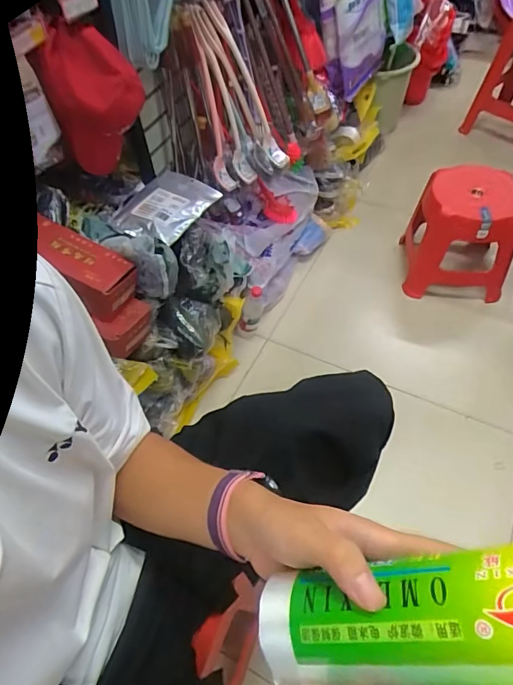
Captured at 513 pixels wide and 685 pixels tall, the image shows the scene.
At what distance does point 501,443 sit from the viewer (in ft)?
3.955

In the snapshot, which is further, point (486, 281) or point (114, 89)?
point (486, 281)

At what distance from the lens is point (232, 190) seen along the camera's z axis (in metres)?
1.255

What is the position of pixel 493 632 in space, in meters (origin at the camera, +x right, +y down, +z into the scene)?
(0.103, 0.125, 0.191)

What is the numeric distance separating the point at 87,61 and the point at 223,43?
0.359 m

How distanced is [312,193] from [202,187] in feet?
1.834

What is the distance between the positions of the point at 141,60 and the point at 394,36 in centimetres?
117.5

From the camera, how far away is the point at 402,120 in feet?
7.217

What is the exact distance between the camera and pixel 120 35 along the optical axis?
0.903m

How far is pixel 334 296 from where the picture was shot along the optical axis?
1638mm

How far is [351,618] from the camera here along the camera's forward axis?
0.225 m

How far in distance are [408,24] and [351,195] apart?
659mm

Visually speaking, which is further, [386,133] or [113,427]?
[386,133]

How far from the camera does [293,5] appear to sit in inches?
47.16

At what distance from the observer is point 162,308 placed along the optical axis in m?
1.054

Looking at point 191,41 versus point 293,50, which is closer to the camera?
point 191,41

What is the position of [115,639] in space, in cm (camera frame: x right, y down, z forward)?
(-13.3, 27.8, 41.5)

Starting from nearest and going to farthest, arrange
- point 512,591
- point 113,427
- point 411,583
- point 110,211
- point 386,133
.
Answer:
point 512,591
point 411,583
point 113,427
point 110,211
point 386,133

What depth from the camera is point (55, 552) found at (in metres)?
0.308

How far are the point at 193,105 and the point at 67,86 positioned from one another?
39.0 cm

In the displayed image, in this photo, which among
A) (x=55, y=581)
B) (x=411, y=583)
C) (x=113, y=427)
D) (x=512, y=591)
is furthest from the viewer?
(x=113, y=427)

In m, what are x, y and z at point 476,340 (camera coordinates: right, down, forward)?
(0.732, -0.007, 1.468)

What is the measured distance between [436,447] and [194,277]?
84.4 cm
